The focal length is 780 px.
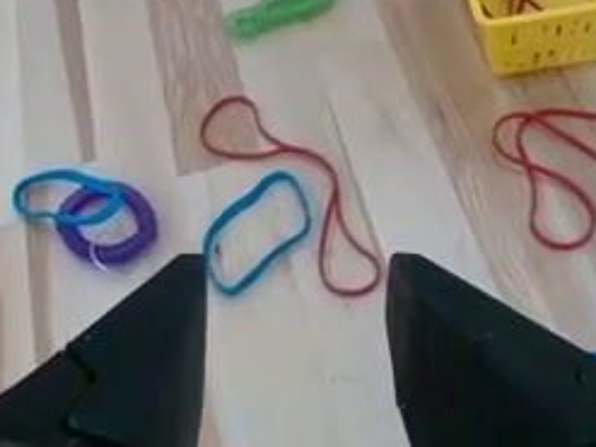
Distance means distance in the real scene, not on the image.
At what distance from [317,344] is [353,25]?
0.20m

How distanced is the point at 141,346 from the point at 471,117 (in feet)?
1.20

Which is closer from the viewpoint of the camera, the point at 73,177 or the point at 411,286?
the point at 411,286

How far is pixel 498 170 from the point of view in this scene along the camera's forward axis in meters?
0.40

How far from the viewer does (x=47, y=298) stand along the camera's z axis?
39.6 cm

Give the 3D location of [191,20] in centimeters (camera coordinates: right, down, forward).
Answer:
(-6.6, -12.6, 47.6)

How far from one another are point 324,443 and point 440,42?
0.23 m

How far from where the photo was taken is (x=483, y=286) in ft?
1.23

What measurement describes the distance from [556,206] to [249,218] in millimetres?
149

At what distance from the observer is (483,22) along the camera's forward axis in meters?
0.38

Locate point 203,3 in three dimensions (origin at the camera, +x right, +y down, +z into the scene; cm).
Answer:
(-6.0, -13.9, 48.1)

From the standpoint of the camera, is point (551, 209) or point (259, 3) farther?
point (259, 3)

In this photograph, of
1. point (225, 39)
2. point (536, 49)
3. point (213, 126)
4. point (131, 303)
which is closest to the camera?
point (131, 303)

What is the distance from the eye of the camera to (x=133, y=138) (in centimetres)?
43.8

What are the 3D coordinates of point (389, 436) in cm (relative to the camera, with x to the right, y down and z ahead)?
(3.8, 8.9, 34.7)

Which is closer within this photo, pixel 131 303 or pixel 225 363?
pixel 131 303

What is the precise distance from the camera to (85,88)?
460 mm

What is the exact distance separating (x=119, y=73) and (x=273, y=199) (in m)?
0.13

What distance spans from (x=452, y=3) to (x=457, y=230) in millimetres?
149

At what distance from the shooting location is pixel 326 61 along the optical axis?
17.63 inches

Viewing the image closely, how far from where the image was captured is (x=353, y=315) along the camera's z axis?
0.37m

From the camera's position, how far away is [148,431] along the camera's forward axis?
0.218 feet

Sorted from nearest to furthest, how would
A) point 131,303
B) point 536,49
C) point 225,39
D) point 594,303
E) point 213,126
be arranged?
point 131,303
point 594,303
point 536,49
point 213,126
point 225,39
